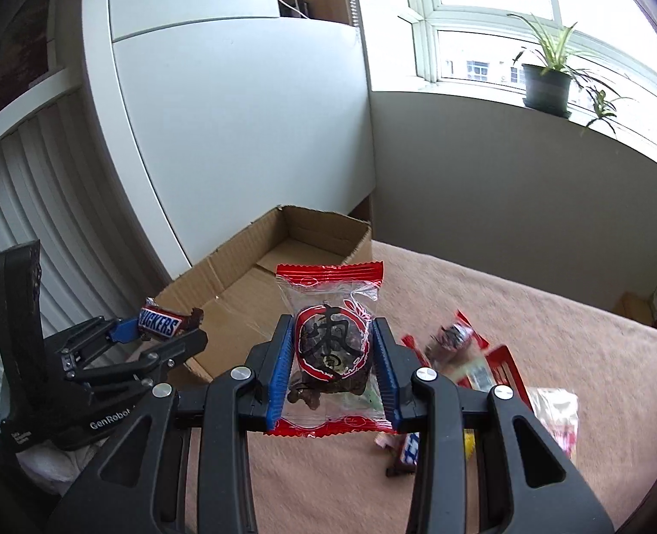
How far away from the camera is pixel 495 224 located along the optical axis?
0.633 m

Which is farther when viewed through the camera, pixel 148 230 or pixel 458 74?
pixel 458 74

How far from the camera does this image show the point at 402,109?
23.43 inches

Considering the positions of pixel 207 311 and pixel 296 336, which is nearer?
pixel 296 336

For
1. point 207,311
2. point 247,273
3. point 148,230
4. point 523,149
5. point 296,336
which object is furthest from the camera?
point 523,149

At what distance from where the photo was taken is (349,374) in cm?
9.4

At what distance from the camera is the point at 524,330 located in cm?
23.4

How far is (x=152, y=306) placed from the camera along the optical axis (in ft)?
0.589

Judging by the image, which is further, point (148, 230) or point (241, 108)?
point (241, 108)

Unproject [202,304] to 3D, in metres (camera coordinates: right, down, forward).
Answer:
(-0.166, 0.051, 0.319)

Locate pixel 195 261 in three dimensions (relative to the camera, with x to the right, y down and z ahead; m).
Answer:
(-0.198, -0.007, 0.360)

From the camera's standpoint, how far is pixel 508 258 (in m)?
0.662

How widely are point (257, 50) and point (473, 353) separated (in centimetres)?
50.8

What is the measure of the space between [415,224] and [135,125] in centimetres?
77.1

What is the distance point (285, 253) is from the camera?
389mm

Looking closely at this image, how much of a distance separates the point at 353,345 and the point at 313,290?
0.033 m

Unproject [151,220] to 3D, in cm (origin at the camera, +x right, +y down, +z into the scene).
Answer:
(-22.4, -5.7, 27.6)

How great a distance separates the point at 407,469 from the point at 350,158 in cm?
65.0

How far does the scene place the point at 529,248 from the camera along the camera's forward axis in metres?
0.602

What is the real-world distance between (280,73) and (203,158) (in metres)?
0.215

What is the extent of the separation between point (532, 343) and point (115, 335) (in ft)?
1.330

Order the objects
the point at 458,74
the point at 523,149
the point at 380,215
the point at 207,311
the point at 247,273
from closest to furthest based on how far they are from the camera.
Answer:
1. the point at 207,311
2. the point at 247,273
3. the point at 523,149
4. the point at 380,215
5. the point at 458,74

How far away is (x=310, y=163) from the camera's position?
515 millimetres
